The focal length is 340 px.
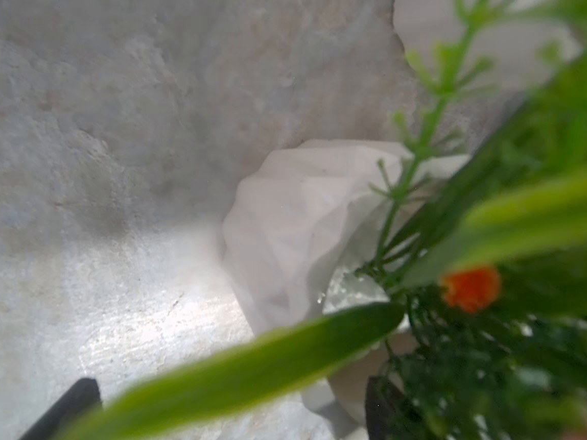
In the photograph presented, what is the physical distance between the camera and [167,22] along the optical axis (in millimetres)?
131

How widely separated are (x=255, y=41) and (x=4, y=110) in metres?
0.107

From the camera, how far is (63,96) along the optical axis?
122mm

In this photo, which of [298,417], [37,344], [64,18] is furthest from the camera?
[298,417]

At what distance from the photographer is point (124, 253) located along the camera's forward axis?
0.476 feet

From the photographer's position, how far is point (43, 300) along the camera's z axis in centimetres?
13.5

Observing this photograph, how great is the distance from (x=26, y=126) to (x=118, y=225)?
0.052 m

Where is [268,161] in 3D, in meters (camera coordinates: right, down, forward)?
(-0.012, -0.025, 0.153)

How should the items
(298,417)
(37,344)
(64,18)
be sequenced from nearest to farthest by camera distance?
(64,18) < (37,344) < (298,417)

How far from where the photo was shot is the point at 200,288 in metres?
0.162

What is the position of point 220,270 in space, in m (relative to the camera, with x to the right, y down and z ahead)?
(-0.036, 0.023, 0.164)

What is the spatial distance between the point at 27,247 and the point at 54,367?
2.12 inches

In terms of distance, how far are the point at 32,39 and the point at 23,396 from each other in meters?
0.145

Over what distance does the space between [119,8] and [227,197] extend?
87 mm

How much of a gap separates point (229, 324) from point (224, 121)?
94mm

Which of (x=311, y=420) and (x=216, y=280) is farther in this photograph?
(x=311, y=420)

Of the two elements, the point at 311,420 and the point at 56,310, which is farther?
the point at 311,420

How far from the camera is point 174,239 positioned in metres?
0.152

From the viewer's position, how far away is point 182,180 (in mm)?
148

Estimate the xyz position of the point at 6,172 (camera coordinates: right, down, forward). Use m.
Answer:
(-0.115, -0.018, 0.119)

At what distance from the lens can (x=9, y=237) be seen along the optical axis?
0.125 metres

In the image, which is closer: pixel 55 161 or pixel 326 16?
pixel 55 161

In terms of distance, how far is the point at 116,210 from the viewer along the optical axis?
0.139 metres
